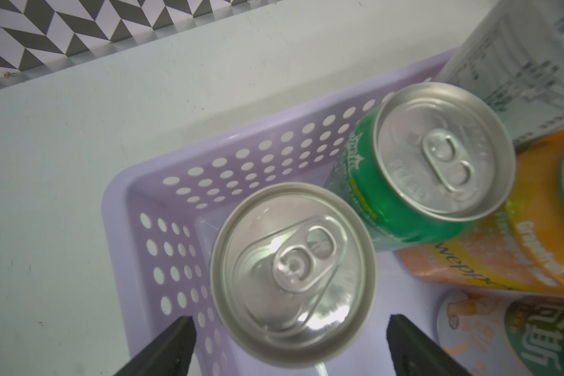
<question>What horizontal direction, left or right, takes the lavender basket at (170, 200) to the silver can at (506, 64) in this picture?</question>
<answer>right</answer>
<question>Which is the closer of the green can at (423, 174) and the orange can at (508, 255) to the gripper's fingertips?</question>
<answer>green can</answer>
<question>Thinking about the lavender basket at (170, 200), would the orange can at (508, 255) need to go farther away from the camera or closer to the camera to end up in the same spot?</question>
<answer>farther</answer>
